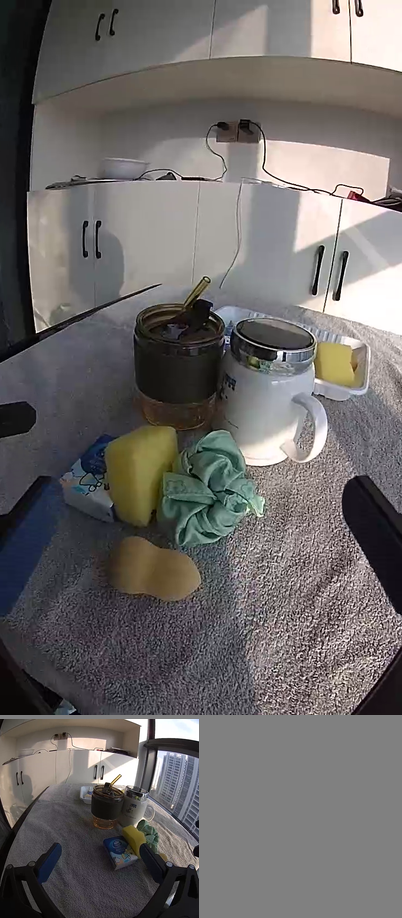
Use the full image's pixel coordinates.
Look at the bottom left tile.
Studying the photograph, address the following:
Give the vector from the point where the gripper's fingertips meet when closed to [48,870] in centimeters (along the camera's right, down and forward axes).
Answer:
(-5.0, 1.8, -6.0)

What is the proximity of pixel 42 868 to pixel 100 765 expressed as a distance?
838 millimetres

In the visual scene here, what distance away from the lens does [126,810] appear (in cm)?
27.0

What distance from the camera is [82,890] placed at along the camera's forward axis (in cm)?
13.2

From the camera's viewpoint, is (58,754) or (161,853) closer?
(161,853)

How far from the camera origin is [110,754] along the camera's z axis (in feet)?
2.24

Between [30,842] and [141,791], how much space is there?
13.66 inches

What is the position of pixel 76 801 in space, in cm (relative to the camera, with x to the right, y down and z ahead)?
(-10.5, -7.7, 41.7)

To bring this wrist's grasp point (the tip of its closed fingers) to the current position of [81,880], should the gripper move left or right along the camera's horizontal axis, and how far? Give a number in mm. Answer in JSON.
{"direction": "left", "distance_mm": 34}

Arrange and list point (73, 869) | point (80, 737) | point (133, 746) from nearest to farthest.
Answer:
point (73, 869)
point (133, 746)
point (80, 737)

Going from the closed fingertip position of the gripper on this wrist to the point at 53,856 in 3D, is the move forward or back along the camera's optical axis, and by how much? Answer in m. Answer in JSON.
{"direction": "back", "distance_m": 0.044}

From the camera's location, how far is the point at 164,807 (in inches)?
20.01

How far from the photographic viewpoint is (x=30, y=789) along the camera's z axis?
690 millimetres

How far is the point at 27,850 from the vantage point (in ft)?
0.58

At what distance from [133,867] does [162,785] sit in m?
0.91

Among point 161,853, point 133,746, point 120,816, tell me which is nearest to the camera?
point 161,853

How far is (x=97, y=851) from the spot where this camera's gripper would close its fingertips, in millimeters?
92

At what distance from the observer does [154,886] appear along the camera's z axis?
0.13m

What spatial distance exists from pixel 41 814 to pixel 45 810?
0.03 meters

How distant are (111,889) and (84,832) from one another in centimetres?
16.8

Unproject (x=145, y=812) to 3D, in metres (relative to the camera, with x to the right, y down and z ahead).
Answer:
(0.218, -0.029, 0.405)

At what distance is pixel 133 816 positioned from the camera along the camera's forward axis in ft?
0.88

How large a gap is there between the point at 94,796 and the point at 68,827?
0.394ft

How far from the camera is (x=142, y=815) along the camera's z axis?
0.28m

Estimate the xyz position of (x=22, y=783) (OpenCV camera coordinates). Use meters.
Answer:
(-0.727, -0.329, 0.628)

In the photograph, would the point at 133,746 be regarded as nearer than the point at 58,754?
No

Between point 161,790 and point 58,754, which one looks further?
point 161,790
